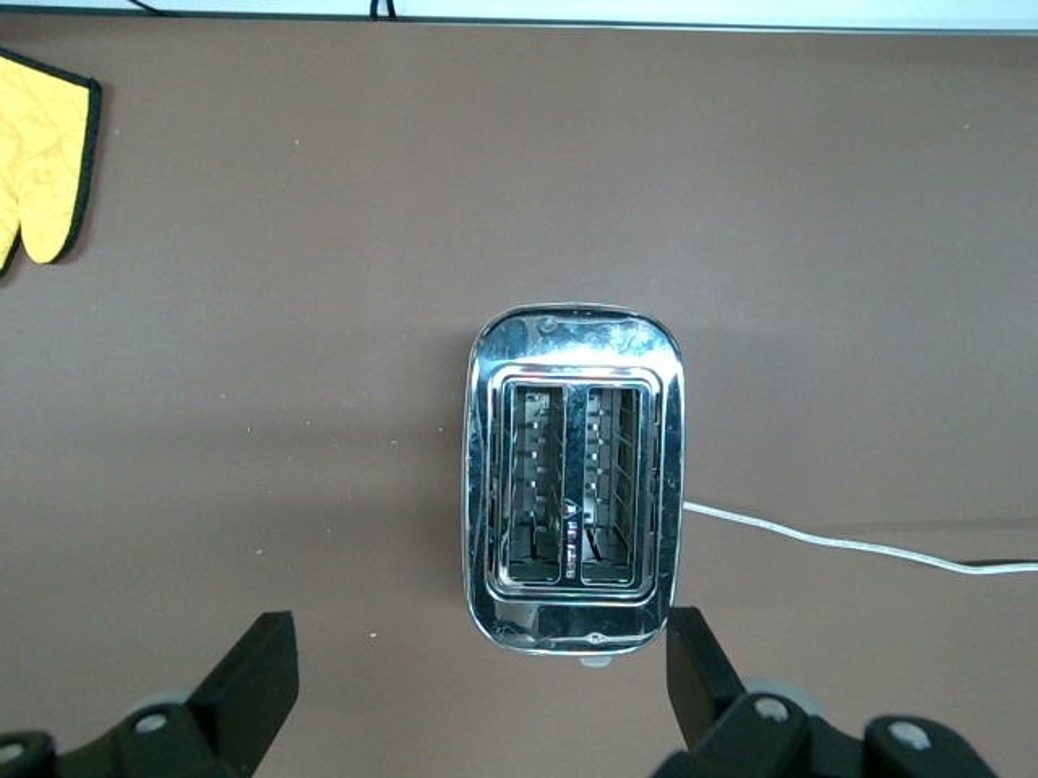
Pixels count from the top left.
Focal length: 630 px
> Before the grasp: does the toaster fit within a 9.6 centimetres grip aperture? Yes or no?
no
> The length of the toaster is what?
24.6 centimetres
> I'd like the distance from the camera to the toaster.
44.1 centimetres
